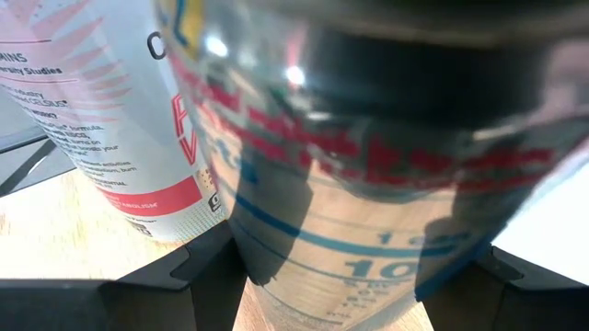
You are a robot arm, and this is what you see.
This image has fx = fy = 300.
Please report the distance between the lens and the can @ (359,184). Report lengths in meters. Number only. 0.051
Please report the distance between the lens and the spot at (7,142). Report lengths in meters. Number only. 0.148
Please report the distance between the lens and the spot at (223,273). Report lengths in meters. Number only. 0.074
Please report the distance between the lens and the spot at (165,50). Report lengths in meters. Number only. 0.078
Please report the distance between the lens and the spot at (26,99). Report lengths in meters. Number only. 0.077
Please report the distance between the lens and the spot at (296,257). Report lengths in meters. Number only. 0.066
